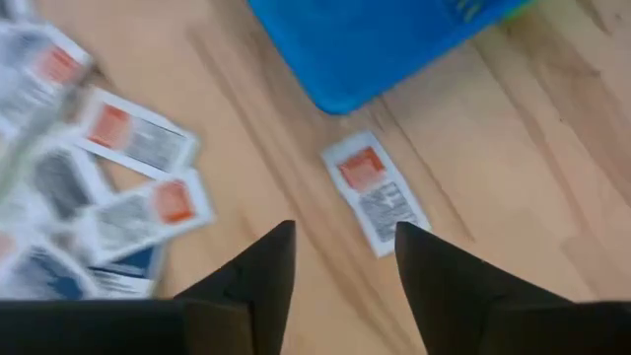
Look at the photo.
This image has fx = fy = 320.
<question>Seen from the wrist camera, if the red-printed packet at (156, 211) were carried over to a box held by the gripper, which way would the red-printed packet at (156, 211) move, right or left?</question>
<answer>right</answer>
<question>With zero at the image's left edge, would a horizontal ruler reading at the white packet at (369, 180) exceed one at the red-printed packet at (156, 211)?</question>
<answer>yes</answer>
